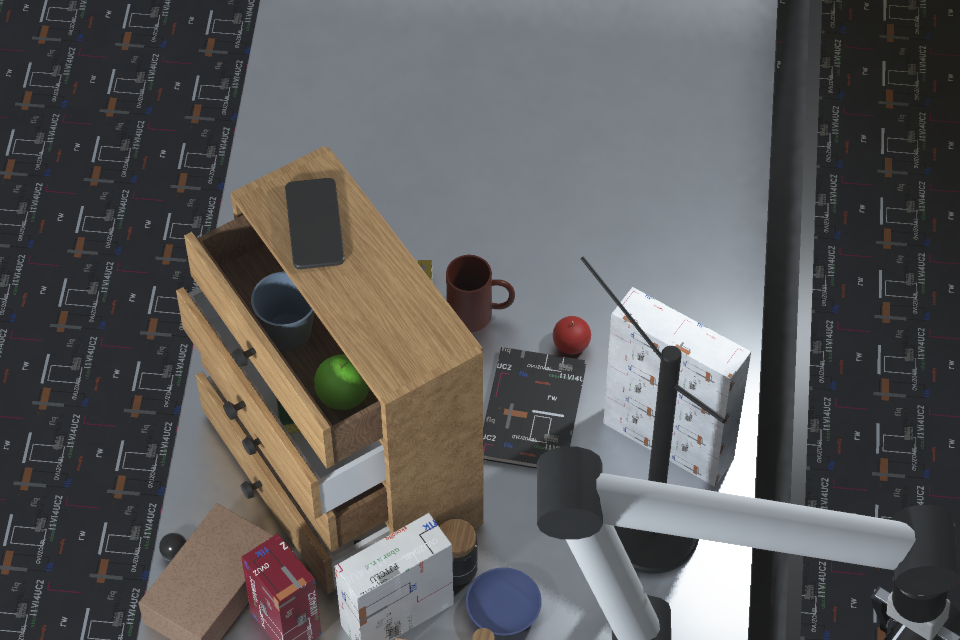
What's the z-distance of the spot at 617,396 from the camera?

3.81 metres

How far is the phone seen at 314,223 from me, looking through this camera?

3.51 metres

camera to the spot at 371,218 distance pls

3.53 metres

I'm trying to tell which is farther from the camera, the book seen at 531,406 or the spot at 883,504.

The spot at 883,504

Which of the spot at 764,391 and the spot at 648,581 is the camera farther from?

The spot at 764,391

